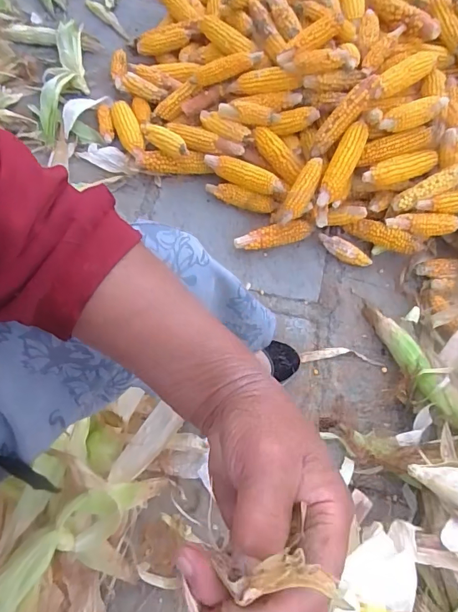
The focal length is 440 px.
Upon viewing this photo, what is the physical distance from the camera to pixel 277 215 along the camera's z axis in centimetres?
88.7

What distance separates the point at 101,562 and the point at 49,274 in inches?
18.98

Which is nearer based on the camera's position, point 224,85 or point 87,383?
point 87,383

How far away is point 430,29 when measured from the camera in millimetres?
883

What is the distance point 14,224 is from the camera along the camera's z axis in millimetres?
265

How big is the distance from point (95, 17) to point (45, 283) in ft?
3.734

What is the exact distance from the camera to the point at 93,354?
359 mm

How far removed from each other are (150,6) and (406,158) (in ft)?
2.609

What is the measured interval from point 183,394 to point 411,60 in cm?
89.2

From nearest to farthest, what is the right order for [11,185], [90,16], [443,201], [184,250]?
[11,185] → [184,250] → [443,201] → [90,16]

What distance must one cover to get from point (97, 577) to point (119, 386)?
34.1 cm

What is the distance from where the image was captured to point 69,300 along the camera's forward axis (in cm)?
27.8

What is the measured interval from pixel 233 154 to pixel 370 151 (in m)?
0.275

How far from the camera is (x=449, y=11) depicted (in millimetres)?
942

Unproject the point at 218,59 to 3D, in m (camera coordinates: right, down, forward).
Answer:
(-0.022, -0.522, 0.936)

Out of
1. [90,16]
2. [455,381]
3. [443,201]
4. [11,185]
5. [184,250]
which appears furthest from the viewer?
[90,16]

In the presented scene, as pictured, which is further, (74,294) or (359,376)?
(359,376)

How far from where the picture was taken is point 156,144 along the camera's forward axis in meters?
0.923

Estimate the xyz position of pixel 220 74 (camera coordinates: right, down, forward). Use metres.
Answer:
(-0.017, -0.484, 0.923)

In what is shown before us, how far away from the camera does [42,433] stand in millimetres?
418

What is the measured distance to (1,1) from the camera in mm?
1097

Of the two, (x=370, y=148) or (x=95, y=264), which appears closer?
(x=95, y=264)

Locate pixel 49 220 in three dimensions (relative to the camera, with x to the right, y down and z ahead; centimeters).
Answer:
(-11.1, -5.3, 27.3)
